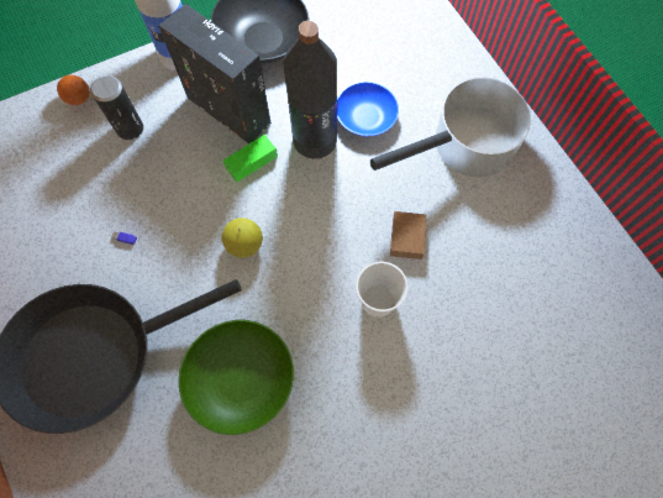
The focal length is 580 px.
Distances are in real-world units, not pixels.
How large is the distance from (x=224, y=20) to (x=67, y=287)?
62.3 cm

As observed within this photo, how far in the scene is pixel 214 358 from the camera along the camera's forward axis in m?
0.992

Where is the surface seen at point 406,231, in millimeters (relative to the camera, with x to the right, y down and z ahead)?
(139, -32, 1050)

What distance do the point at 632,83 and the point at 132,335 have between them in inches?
83.69

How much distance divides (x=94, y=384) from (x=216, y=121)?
536 mm

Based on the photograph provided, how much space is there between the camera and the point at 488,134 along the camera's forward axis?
45.39 inches

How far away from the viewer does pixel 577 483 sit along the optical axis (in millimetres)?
923

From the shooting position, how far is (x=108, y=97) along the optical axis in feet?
3.372

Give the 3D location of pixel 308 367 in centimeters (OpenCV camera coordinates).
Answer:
(-3.9, 20.3, 99.4)

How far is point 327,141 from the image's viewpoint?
1092mm

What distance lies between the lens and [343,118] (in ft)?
3.794

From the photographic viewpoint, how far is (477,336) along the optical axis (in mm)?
1010

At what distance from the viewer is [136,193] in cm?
111.1

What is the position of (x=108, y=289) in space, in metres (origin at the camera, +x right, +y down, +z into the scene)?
(-0.373, 0.068, 0.998)

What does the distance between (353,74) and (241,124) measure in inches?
10.94

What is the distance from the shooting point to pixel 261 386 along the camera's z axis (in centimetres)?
98.0

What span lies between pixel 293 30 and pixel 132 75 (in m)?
0.342
